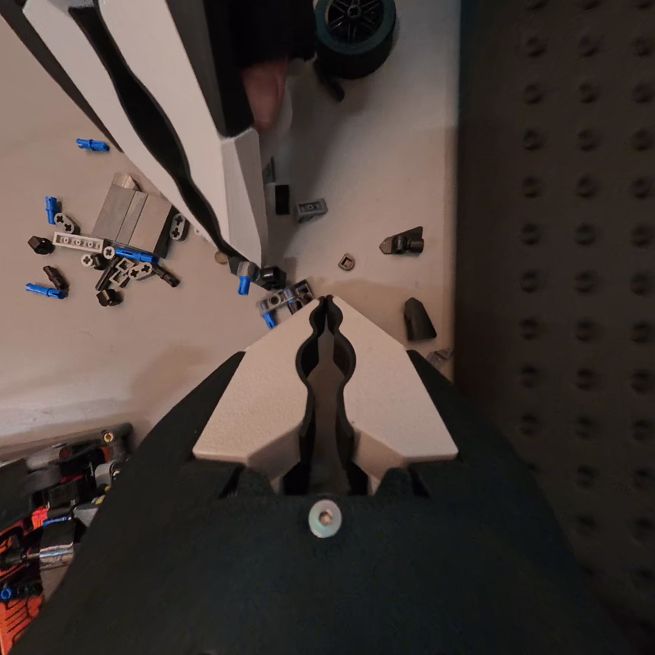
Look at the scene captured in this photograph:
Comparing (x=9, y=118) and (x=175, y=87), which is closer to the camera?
(x=175, y=87)

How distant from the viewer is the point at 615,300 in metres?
0.122

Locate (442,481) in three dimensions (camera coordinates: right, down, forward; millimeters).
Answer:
(24, 33, 58)

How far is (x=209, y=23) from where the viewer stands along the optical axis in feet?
0.207

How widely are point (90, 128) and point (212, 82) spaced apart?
0.163m

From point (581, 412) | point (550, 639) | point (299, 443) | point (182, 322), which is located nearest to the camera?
point (550, 639)

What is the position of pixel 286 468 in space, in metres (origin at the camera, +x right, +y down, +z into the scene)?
(-0.011, 0.038, 0.074)

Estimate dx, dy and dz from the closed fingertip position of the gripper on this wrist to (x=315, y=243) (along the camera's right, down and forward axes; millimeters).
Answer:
(-7, -33, 5)

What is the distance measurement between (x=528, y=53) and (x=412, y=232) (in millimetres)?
92

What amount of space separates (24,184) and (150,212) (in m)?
0.095

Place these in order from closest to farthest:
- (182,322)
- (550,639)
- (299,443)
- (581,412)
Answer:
(550,639) → (299,443) → (581,412) → (182,322)

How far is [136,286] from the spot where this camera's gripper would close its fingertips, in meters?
0.117

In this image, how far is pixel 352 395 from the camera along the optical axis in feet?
0.257

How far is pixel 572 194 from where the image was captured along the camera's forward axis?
125 millimetres

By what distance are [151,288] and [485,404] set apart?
193 millimetres

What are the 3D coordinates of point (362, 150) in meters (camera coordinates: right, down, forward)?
(0.019, -0.099, 0.154)

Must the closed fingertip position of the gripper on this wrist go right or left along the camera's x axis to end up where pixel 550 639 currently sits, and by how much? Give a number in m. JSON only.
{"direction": "right", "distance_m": 0.030}

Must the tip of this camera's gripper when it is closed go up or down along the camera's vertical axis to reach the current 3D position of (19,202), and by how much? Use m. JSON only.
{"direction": "up", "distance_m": 0.063}

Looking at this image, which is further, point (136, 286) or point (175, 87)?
point (136, 286)

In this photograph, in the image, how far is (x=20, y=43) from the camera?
174 millimetres

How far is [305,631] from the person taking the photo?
3.8 centimetres

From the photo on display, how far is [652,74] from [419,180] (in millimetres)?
104

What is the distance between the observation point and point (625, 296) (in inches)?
4.80

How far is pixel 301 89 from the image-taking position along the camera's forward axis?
158 millimetres

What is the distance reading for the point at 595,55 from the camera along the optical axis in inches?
4.91

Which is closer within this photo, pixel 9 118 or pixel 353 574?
pixel 353 574

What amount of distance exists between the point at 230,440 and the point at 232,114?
0.300 feet
